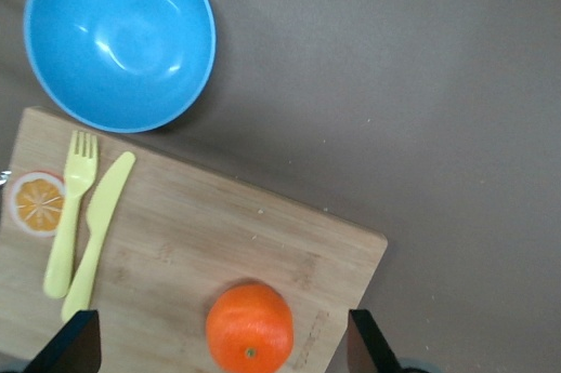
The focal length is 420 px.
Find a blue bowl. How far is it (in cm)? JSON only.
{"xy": [121, 34], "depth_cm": 32.9}
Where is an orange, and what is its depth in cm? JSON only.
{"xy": [249, 328], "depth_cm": 32.6}
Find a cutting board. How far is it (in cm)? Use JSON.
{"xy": [194, 231], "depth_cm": 36.6}
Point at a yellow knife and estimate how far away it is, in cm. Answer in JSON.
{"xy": [107, 194], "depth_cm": 35.6}
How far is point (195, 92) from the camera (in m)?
0.302
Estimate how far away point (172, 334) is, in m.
0.390
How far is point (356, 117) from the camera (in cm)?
35.6
